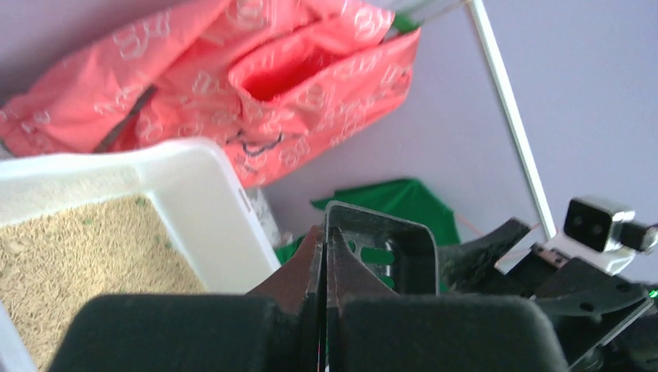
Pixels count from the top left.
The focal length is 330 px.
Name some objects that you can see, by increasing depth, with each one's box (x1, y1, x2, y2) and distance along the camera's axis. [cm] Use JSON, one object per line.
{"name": "red plastic bag", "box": [0, 0, 419, 187], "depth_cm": 42.0}
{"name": "white plastic litter box", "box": [0, 138, 280, 372], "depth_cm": 50.9}
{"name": "green plastic bag", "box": [276, 179, 460, 264], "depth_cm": 71.6}

